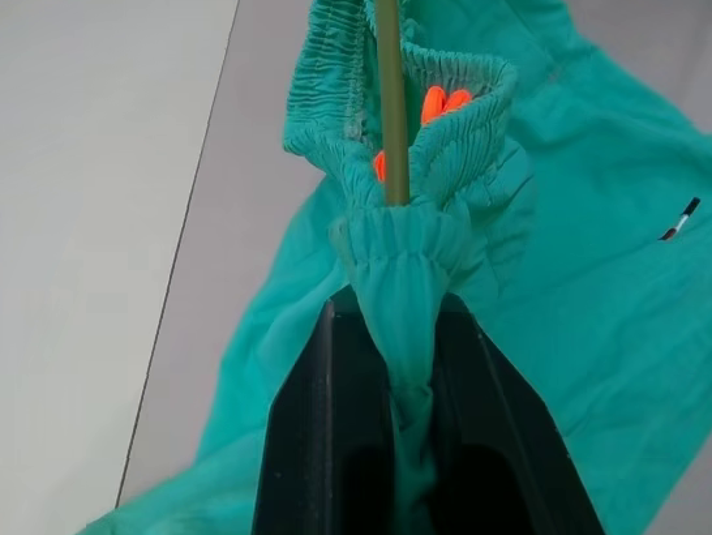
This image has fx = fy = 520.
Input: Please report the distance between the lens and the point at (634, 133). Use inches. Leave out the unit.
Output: 10.2
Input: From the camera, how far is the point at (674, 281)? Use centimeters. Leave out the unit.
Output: 23.1
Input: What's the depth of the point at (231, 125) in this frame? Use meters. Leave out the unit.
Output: 0.370
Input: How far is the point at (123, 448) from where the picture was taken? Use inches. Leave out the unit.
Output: 10.5
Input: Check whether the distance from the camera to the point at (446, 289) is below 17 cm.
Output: yep
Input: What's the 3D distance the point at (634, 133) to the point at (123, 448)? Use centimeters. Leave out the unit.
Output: 30.9
